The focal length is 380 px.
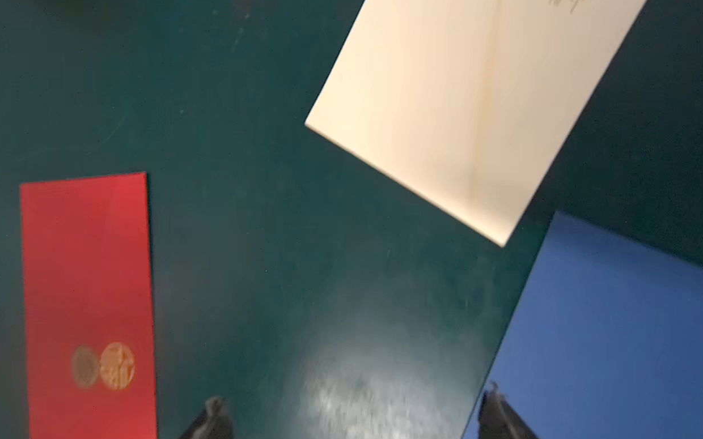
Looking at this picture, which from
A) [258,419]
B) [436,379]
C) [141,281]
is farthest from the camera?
[141,281]

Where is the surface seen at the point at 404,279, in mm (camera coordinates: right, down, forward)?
(25, 26, 183)

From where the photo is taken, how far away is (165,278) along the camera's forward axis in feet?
0.75

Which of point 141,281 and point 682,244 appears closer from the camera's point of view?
point 682,244

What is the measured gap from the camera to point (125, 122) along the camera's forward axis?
23.4cm

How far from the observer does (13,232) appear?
0.879ft

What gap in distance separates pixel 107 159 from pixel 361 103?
17.0 cm

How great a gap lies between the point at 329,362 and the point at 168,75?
179 mm

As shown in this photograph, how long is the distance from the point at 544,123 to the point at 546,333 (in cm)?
8.3

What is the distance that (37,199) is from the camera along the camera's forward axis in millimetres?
259

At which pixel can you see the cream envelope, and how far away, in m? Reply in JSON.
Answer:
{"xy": [488, 65], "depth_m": 0.168}

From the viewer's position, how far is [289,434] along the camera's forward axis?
0.20 meters

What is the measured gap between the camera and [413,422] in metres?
0.18

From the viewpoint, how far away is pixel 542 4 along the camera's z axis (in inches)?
6.31

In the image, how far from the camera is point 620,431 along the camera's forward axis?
158 mm

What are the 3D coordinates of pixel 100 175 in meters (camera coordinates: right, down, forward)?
(-0.162, -0.026, 0.241)

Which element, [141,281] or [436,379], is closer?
[436,379]

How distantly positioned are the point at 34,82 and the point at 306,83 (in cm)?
20.8
